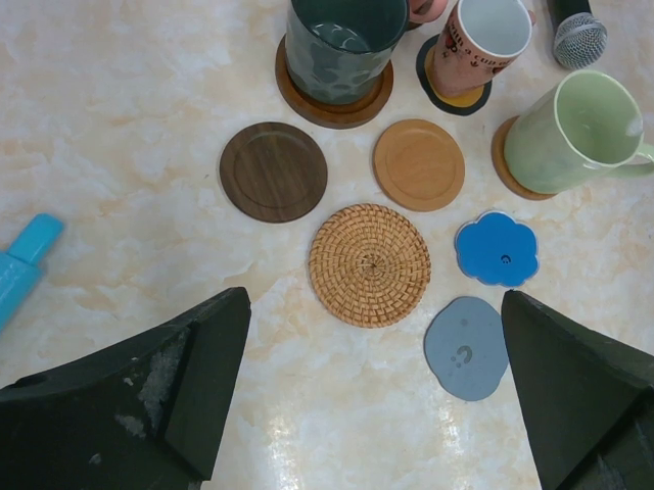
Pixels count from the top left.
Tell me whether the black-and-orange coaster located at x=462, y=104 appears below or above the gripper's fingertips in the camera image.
Above
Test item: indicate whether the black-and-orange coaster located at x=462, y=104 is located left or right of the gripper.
right
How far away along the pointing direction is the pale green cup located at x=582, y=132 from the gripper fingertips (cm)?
27.0
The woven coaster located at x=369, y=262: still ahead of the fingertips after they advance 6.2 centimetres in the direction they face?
Yes
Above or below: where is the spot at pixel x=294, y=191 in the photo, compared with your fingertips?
Above
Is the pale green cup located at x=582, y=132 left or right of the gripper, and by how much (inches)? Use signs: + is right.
+7.9
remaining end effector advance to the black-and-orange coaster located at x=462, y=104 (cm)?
31.2
